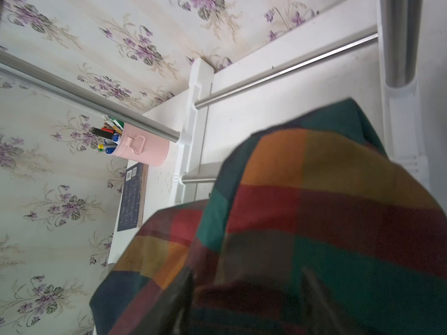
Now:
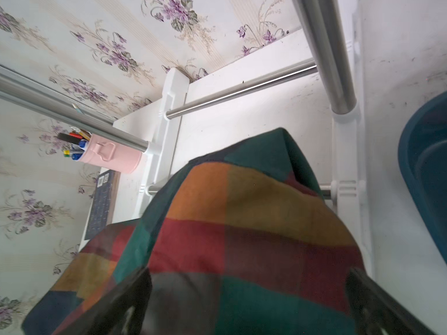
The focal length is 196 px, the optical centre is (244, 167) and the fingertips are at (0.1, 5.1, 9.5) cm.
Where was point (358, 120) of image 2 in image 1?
[415, 94]
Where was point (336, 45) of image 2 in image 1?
[413, 5]
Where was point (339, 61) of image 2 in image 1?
[411, 25]
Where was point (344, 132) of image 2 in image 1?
[400, 107]
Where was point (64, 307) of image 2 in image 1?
[128, 286]
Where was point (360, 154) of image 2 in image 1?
[419, 129]
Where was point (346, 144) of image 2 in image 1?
[403, 118]
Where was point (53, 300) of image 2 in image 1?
[117, 279]
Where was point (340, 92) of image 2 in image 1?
[402, 62]
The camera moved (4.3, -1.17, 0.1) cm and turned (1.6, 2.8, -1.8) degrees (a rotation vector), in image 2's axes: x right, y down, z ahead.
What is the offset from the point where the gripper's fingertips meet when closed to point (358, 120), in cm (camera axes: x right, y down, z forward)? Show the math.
Match in image 1: (415, 94)
Lens distortion: small
With the camera's turn undone = (415, 94) rotated by (-1.6, -2.8, 1.8) degrees = (399, 108)
Shift in x = 399 - 358 = 41 px
Pixels from centre = 399 - 244 = 155 px
Depth = (focal length * move right - pixels from centre * move ahead) / shift = (196 * 4.3 - 155 * 0.1) / 41 = (842.8 - 15.5) / 41 = 827.3 / 41 = 20.2 cm
Right of the camera ~ 11.8 cm
Down from the camera ~ -4.5 cm
Offset = (right, down, depth) - fingertips = (11.8, -4.5, 20.2) - (0.1, 5.1, 9.5) = (11.7, -9.6, 10.7) cm
Is that point where the fingertips would close? no
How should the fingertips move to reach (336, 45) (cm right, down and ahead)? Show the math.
Match in image 1: (413, 5)
Lens distortion: small
With the camera's turn undone = (413, 5) rotated by (-1.6, -2.8, 1.8) degrees = (398, 25)
Shift in x = 398 - 336 = 62 px
Pixels from centre = 398 - 244 = 154 px
Depth = (focal length * move right - pixels from centre * move ahead) / shift = (196 * 4.3 - 154 * 0.1) / 62 = (842.8 - 15.4) / 62 = 827.4 / 62 = 13.3 cm
Right of the camera ~ 6.3 cm
Down from the camera ~ -7.7 cm
Offset = (right, down, depth) - fingertips = (6.3, -7.7, 13.3) - (0.1, 5.1, 9.5) = (6.2, -12.8, 3.8) cm
Is that point where the fingertips would close? no
